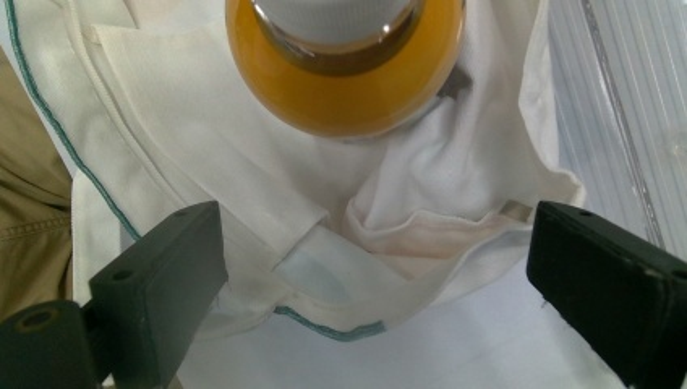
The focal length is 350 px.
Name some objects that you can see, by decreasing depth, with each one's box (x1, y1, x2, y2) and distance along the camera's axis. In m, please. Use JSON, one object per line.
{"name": "clear plastic sheet", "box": [551, 0, 687, 258], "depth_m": 0.199}
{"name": "white cloth", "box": [49, 0, 583, 340], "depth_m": 0.176}

